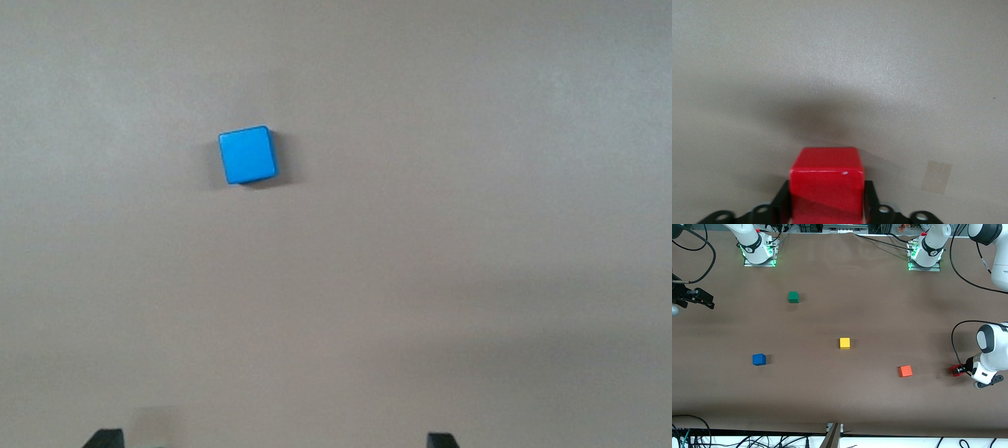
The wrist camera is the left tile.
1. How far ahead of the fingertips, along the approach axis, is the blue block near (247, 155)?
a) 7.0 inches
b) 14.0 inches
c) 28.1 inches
b
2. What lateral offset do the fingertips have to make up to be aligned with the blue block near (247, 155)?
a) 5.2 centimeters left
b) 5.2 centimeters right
a
